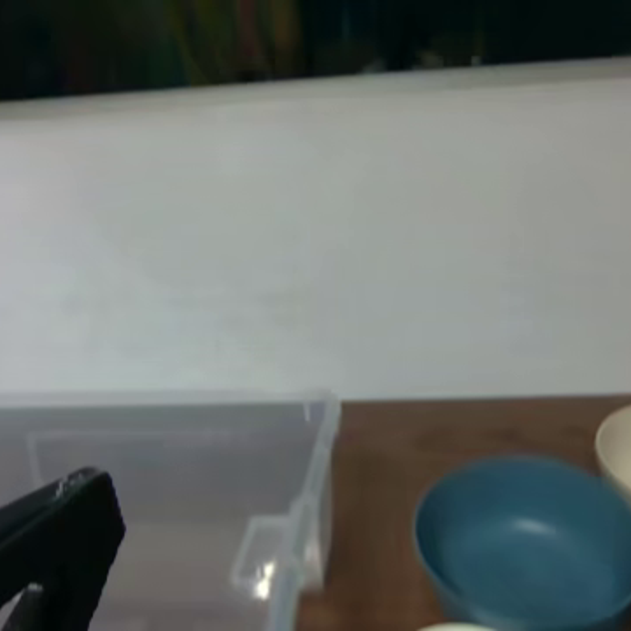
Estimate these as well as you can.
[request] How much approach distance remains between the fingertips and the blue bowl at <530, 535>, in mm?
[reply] 289 millimeters
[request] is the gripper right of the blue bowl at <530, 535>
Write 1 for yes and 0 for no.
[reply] 0
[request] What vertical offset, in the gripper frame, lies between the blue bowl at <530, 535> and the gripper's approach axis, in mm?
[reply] Down: 300 millimeters
